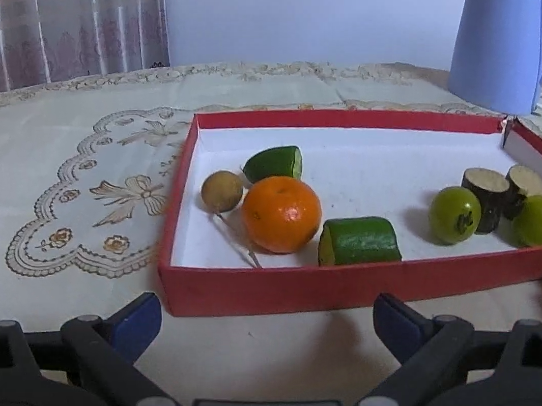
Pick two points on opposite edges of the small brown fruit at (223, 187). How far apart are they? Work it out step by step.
True span ~ 2.9 cm
Edges: (216, 214), (228, 171)
Span in the image = sqrt((228 - 216)**2 + (214 - 171)**2) = 45 px
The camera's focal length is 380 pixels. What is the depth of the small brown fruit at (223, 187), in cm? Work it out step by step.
Depth = focal length * true span / span in the image = 380 * 2.9 / 45 = 24.5 cm
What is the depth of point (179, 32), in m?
1.219
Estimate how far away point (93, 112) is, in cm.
42.6
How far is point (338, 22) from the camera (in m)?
1.070
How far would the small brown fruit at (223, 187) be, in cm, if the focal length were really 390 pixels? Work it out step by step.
Depth = focal length * true span / span in the image = 390 * 2.9 / 45 = 25.1 cm
